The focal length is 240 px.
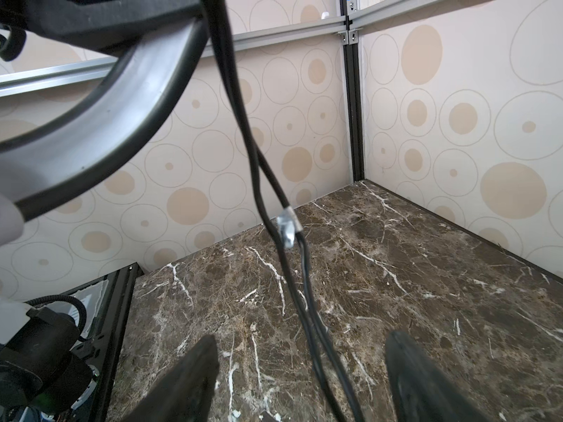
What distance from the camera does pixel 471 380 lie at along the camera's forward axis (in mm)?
281

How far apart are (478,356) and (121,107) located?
0.454 meters

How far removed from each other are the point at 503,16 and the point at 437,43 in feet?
0.372

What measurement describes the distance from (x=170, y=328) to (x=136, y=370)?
72mm

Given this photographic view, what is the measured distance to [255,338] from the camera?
16.14 inches

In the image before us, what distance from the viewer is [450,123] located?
46.7 cm

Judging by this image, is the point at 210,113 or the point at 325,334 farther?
the point at 210,113

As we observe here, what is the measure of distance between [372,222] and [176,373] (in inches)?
22.35

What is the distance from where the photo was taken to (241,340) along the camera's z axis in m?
0.414

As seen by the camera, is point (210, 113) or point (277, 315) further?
point (210, 113)

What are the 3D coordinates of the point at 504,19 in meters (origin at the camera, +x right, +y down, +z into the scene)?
(0.346, -0.279, 0.331)

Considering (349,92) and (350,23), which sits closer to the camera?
(350,23)

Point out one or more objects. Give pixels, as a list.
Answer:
- thin black wire (254, 153)

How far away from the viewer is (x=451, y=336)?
32.6 cm

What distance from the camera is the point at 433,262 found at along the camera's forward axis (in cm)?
43.6

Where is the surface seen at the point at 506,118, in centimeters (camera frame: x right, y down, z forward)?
(39.1, -15.1, 37.3)

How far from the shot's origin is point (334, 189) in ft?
2.716

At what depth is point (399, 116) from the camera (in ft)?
1.917
